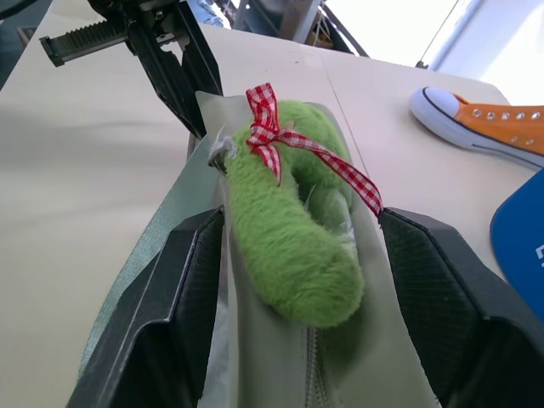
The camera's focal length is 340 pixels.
Prompt: What is the distance between the spot at pixel (314,155) and the green plush keychain @ (289,237), measured point to point? Answer in a sentence.
Response: The direct distance between the spot at pixel (314,155) and the green plush keychain @ (289,237) works out to 3.4 cm.

Prompt: how much behind the green plush keychain @ (289,237) is the spot at pixel (210,159)
Answer in a sentence.
Response: The front-to-back separation from the green plush keychain @ (289,237) back to the spot at pixel (210,159) is 3.4 cm.

Prompt: please estimate depth for the spot at pixel (395,252)
Answer in a sentence.
Response: In this image, the depth of the spot at pixel (395,252) is roughly 9.0 cm.

Prompt: What's the distance from my viewpoint to the spot at pixel (276,126)? Answer in a sentence.
Response: The estimated depth of the spot at pixel (276,126) from the camera is 10.3 cm.

Prompt: how far is the spot at pixel (210,159) from the spot at pixel (198,62) in real life
Answer in a sentence.
Response: From the spot at pixel (198,62) to the spot at pixel (210,159) it is 8.5 cm.

